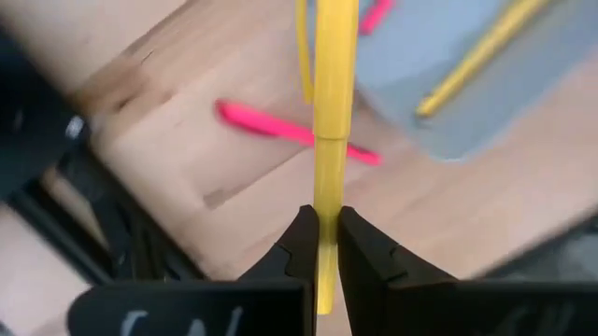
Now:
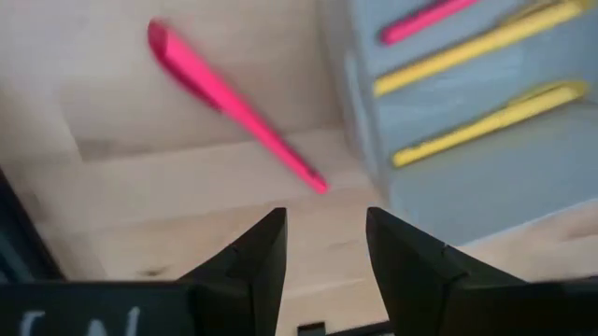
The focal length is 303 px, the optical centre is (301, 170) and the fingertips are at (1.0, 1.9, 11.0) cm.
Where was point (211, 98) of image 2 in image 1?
[268, 132]
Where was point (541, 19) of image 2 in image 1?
out of view
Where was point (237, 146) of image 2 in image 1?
[298, 155]
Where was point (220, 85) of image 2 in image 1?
[272, 121]
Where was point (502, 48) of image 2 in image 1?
out of view
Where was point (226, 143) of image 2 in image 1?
[289, 158]
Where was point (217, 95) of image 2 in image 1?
[271, 128]
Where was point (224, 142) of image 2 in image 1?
[288, 158]
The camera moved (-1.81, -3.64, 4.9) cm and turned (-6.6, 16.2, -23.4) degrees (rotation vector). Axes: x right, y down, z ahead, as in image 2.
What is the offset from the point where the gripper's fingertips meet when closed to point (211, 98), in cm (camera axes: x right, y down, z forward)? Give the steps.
In image 1: (268, 132)
Lens distortion: small
Without the rotation = (268, 132) rotated by (6.6, -16.2, 23.4) degrees = (204, 63)
Parallax in y = 63 - 98 = -35 px
Pixels from centre = 63 - 170 = -107 px
Depth = (focal length * move down - pixels from centre * move ahead) / parallax = (303 * (-3.64) - (-107) * 4.9) / (-35) = (-1102.92 - (-524.3)) / (-35) = -578.62 / (-35) = 16.5 cm
Right of the camera = (x - centre x) * depth / focal length = (211 - 301) * 16.5 / 303 = -4.9 cm
Down from the camera = (y - centre y) * depth / focal length = (98 - 170) * 16.5 / 303 = -3.9 cm
From the fingertips = (right, down, depth) - fingertips = (-4.9, -3.9, 16.5) - (1.0, 1.9, 11.0) = (-5.9, -5.8, 5.5) cm
Between the fingers? no
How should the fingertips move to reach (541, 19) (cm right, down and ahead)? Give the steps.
In image 1: out of view, so can't triangulate
Estimated depth ≈ 17.4 cm
Right of the camera ≈ 14.0 cm
Down from the camera ≈ -8.8 cm
From the fingertips = (right, down, depth) - fingertips = (14.0, -8.8, 17.4) - (1.0, 1.9, 11.0) = (13.0, -10.7, 6.4) cm
Between the fingers? no
